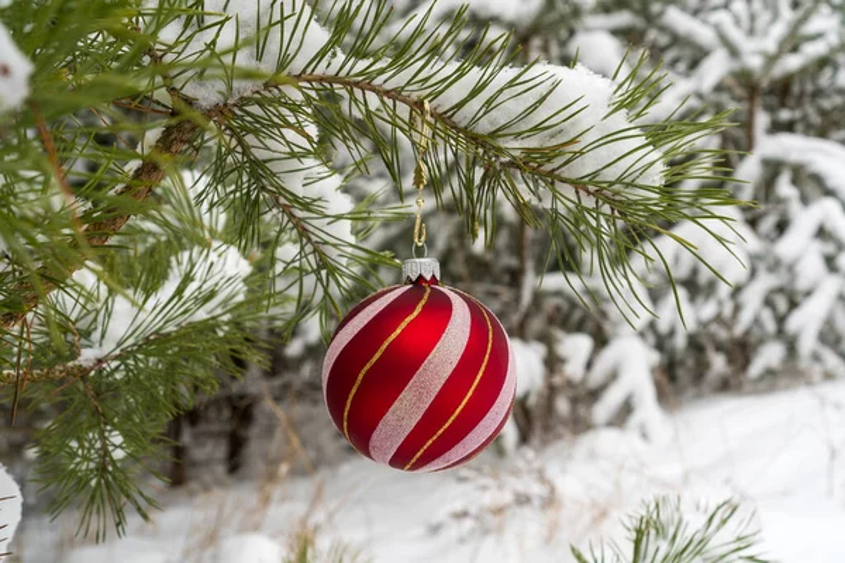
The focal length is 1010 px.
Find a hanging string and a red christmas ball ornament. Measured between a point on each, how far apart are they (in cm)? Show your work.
Hanging string: at (421, 175), depth ≈ 44.3 cm
Red christmas ball ornament: at (418, 373), depth ≈ 41.6 cm
Offset across the image ≈ 8.5 cm
Depth offset = 44.3 − 41.6 = 2.7 cm
Distance = √(offset across the image² + depth offset²) = √(8.5² + 2.7²) = 8.9 cm
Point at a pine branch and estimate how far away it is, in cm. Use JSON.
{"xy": [440, 120], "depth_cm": 39.9}
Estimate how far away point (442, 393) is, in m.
0.42
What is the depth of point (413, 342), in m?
0.42
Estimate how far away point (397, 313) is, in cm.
42.2
